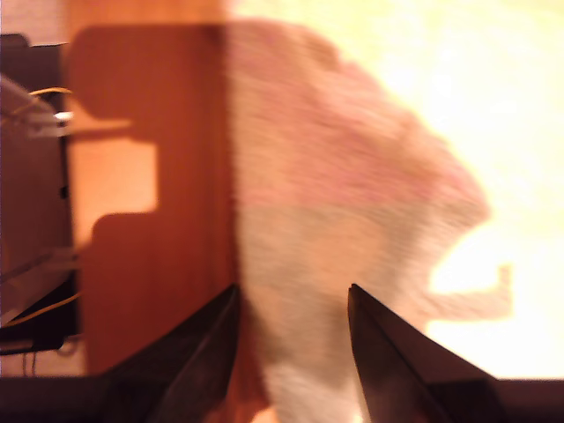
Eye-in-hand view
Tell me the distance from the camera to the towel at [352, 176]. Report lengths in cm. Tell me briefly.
It's 14.5 cm away.
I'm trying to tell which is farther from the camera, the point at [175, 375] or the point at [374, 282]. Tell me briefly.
The point at [374, 282] is farther.
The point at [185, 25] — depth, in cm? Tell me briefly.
The depth is 13.7 cm.
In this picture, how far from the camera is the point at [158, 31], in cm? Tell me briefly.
I'd say 13.6 cm.
